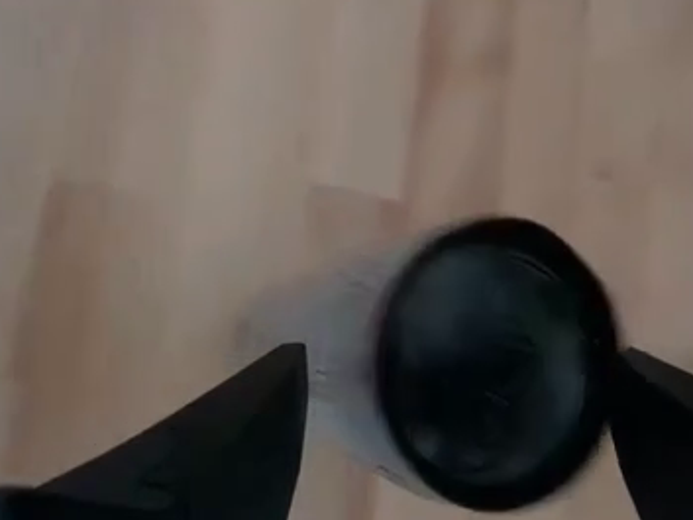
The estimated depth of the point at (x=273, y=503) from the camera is 8 centimetres.
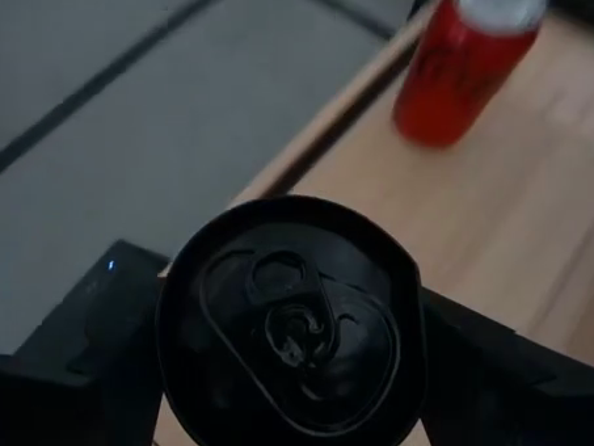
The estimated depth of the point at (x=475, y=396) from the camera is 8 centimetres.
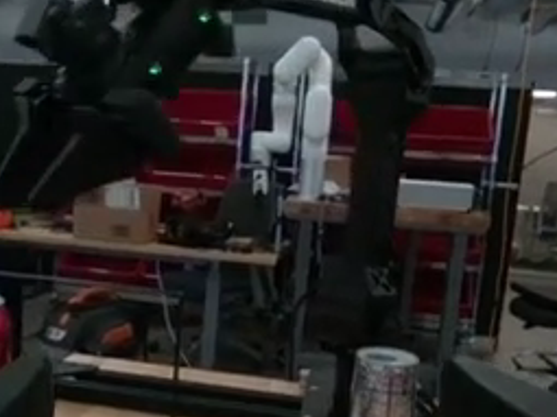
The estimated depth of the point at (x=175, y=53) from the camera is 53 centimetres.
